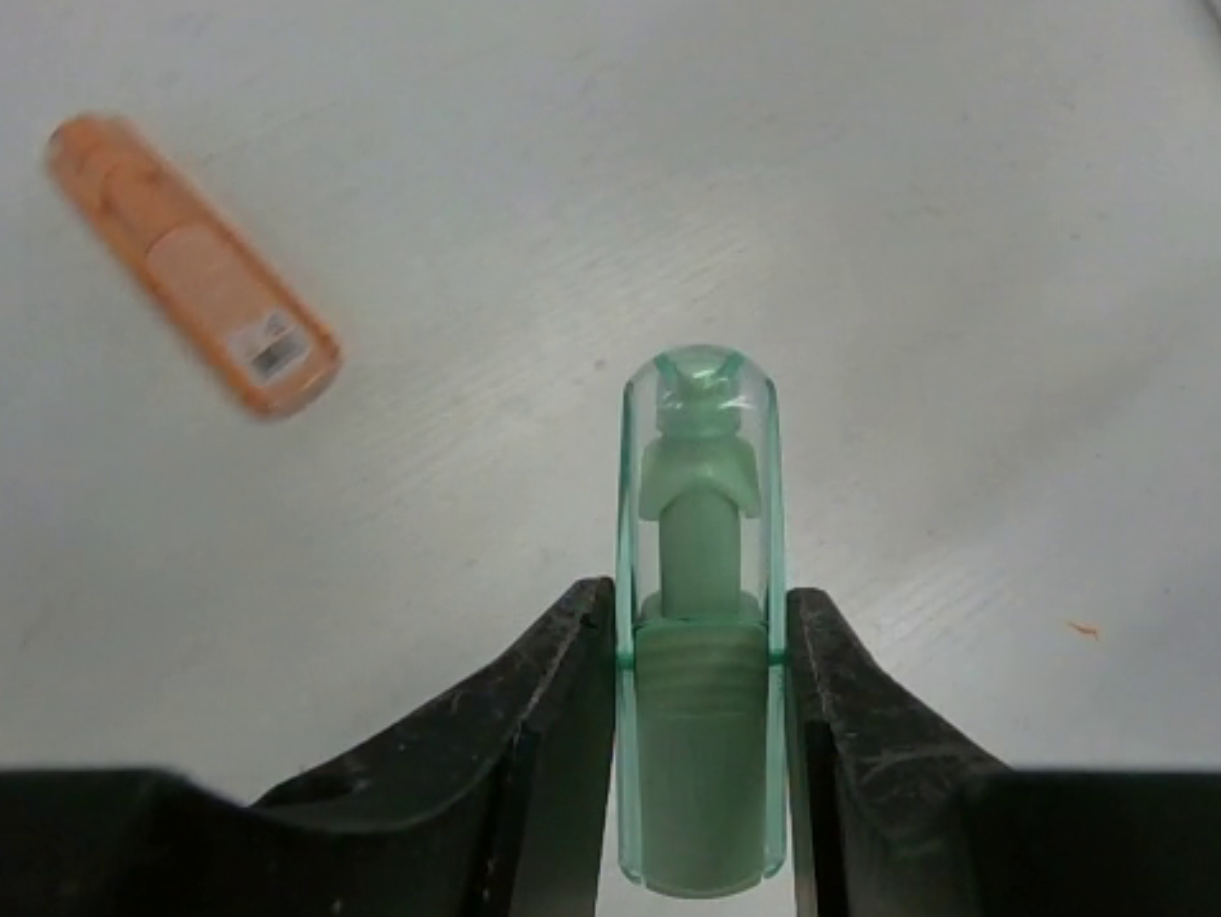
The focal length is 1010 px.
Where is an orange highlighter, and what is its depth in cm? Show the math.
Pixel: (192, 264)
Edges: (151, 296), (227, 223)
Size in pixels = √((227 - 151)² + (296 - 223)²) = 105 px
Actual size ≈ 2.5 cm
Depth = focal length × actual size / size in pixels = 1010 × 2.5 / 105 = 24.0 cm
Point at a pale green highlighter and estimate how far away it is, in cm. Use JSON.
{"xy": [701, 616], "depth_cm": 13.7}
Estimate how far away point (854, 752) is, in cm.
8.4
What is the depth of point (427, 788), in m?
0.074
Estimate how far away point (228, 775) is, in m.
0.250
